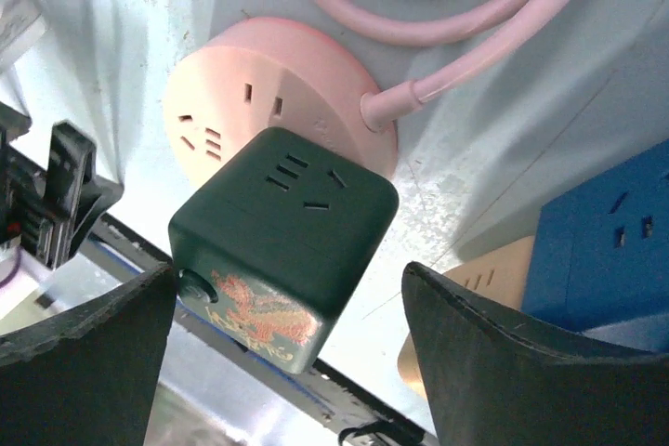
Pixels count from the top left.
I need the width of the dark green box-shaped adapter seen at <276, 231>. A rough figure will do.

~6cm

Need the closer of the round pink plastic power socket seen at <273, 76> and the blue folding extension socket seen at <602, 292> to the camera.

the blue folding extension socket

